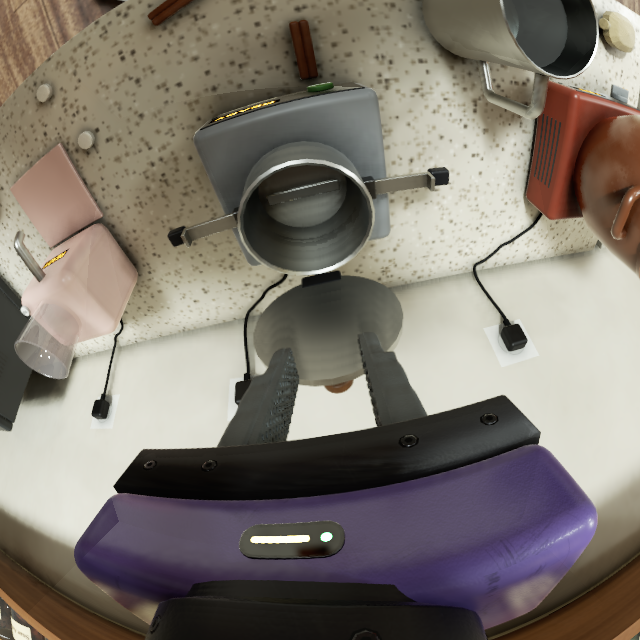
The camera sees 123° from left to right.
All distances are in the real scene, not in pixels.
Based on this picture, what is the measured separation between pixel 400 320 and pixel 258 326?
0.387 feet

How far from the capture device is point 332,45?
0.232 meters

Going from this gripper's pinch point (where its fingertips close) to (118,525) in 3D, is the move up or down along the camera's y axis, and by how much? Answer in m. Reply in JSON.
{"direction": "down", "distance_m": 0.023}

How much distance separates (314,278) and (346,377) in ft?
0.405

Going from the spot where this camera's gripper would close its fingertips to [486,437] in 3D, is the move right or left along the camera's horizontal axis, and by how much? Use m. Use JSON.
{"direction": "right", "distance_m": 0.032}

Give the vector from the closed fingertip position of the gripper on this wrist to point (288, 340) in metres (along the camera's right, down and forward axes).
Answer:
(-0.029, -0.008, 0.046)

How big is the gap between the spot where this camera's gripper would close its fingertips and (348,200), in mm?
192

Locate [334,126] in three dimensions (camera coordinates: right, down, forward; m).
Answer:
(0.014, -0.186, 0.245)

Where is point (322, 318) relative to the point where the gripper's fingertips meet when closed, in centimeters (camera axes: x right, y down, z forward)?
(-0.3, -2.5, 5.7)

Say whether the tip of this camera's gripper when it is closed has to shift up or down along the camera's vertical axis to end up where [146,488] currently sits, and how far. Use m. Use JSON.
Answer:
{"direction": "down", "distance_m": 0.020}

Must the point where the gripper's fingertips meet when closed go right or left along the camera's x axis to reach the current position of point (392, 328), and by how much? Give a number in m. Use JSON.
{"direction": "right", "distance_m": 0.049}

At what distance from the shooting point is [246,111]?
0.775 feet

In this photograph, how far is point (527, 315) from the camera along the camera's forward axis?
1.451 ft

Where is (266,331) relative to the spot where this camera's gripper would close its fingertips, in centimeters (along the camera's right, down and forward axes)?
(-4.9, -1.4, 6.0)

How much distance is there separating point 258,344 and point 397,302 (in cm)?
11.7

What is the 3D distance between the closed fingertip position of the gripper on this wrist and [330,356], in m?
0.024

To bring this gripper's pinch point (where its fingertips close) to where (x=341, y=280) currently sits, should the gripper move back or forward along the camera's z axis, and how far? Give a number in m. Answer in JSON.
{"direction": "forward", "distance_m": 0.092}

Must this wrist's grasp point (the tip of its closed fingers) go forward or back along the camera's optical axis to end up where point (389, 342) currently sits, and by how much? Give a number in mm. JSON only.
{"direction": "forward", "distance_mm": 22}

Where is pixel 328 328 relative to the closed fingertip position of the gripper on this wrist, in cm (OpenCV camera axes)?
(0.2, -1.7, 4.6)

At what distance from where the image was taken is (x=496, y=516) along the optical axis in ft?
0.117
